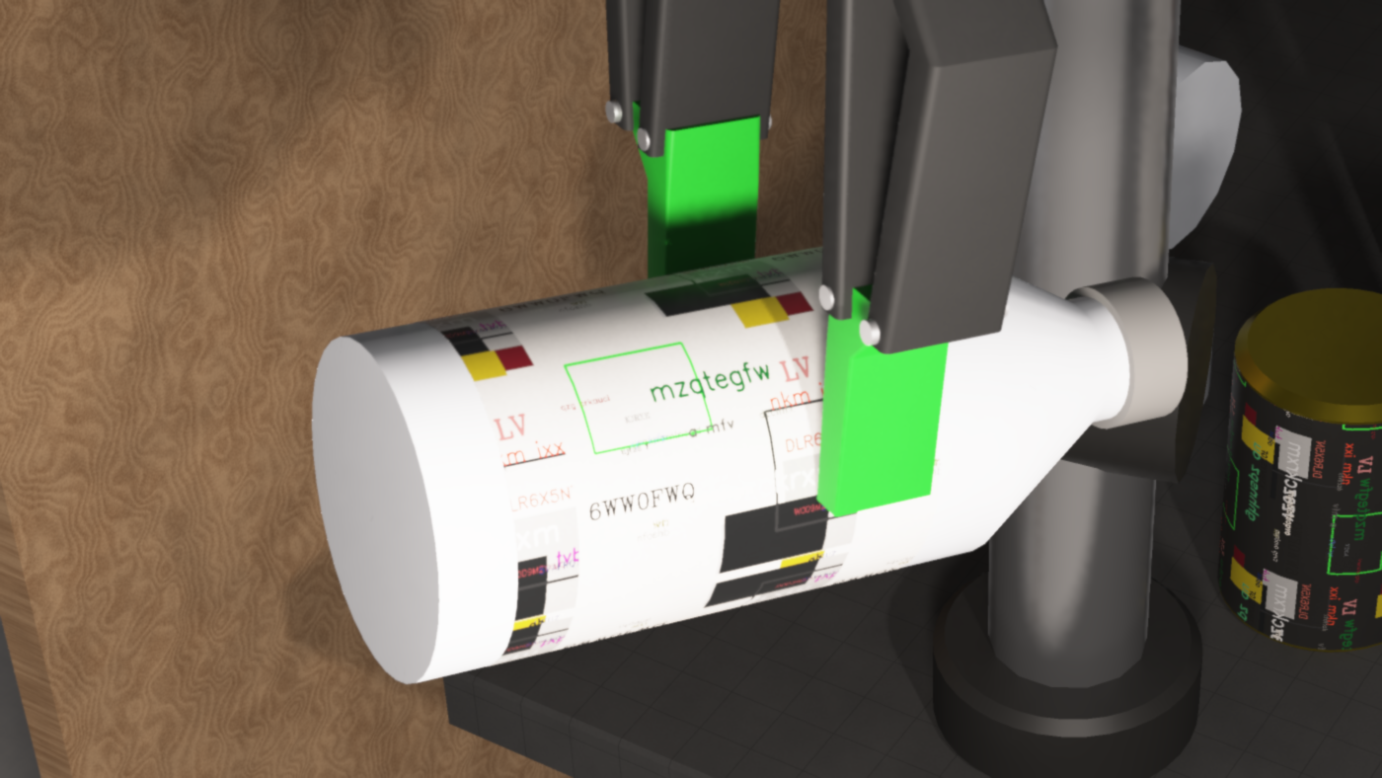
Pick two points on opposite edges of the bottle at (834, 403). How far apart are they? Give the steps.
Actual size ≈ 17.9 cm
Edge pixels: (324, 522), (1180, 324)
Size in the image = sqrt((1180 - 324)^2 + (522 - 324)^2) = 879 px
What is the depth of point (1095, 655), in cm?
100.3
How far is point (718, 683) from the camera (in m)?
1.072
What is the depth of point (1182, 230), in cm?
112.1
